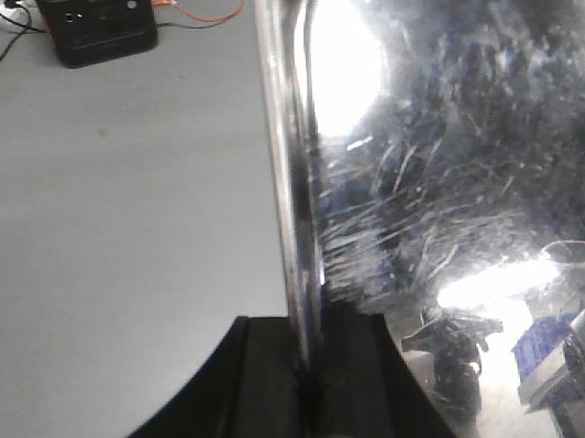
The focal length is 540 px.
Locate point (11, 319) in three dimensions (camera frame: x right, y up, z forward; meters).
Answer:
(-0.635, -0.228, 1.259)

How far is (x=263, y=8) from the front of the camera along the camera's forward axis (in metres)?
0.12

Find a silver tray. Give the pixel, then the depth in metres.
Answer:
(455, 173), 0.149 metres

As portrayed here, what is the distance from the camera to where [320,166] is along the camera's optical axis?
0.14 m

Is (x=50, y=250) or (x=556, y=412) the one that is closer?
(x=556, y=412)

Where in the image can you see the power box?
(96, 11)

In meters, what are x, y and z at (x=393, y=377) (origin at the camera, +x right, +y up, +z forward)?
(0.017, -0.027, 0.095)

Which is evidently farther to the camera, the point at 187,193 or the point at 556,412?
the point at 187,193

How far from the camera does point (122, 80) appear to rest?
169.0cm

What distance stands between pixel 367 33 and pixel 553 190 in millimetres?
72

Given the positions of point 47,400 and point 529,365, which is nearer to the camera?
point 529,365

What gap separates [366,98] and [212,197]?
1.37 meters

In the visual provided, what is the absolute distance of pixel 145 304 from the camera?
4.291ft

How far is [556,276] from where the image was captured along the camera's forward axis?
0.17 m

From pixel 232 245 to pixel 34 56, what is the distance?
921 mm

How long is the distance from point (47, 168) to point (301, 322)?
60.87 inches

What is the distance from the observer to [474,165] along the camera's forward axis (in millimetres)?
150

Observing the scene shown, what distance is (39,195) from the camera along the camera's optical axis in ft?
4.72

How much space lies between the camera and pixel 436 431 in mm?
80
